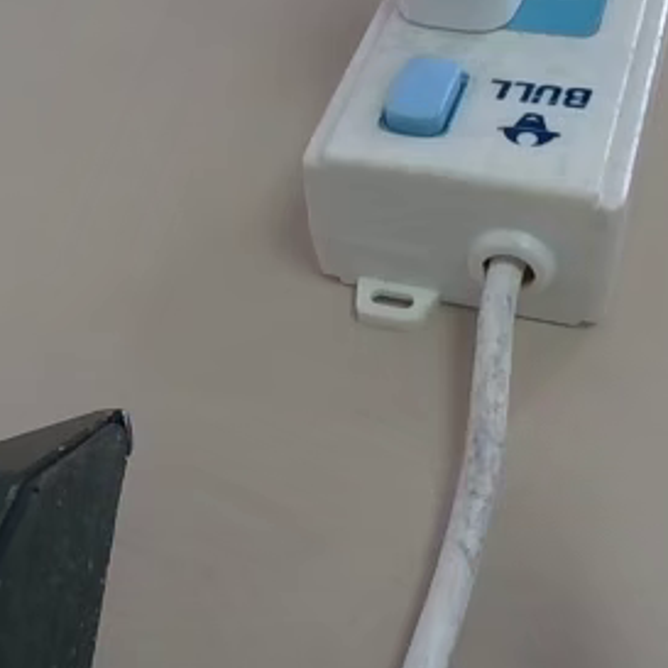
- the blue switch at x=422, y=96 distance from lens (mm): 168
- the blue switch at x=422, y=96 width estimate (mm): 12
